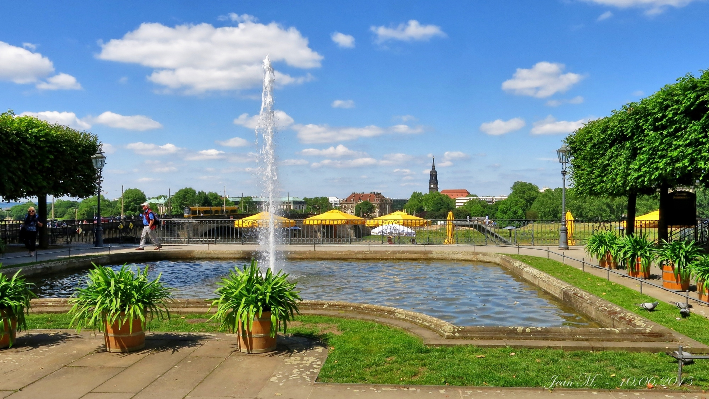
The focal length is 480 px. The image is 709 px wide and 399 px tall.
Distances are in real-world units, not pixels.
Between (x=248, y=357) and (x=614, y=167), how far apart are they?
17.8 m

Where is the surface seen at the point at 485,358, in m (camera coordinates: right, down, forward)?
(1.77, 2.14, 6.49)

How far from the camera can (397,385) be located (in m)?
5.48

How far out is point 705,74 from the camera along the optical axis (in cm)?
1431

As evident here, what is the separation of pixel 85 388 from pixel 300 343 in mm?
2902

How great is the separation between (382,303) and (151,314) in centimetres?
590

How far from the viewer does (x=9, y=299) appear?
6.87m

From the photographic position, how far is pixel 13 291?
7.03 meters

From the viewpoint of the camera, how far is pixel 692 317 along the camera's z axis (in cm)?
885

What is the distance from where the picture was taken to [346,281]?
50.2 feet

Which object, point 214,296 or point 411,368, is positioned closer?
point 411,368

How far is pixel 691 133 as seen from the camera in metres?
14.0

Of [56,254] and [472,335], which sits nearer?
[472,335]

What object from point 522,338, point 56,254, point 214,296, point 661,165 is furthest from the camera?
point 56,254

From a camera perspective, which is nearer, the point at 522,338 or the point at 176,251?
the point at 522,338

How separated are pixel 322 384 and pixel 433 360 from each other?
5.46 ft

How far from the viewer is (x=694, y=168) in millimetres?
14258

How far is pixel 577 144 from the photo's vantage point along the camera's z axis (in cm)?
2667

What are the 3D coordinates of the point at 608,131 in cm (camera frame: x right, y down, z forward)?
(1054, -282, 1997)

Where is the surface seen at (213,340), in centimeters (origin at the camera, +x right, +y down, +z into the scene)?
(-216, 216, 739)

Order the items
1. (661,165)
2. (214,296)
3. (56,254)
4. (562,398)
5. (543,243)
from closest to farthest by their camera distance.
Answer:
(562,398)
(214,296)
(661,165)
(56,254)
(543,243)

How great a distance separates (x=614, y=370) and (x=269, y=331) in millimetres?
4504

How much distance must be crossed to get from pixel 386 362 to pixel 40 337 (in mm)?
5517
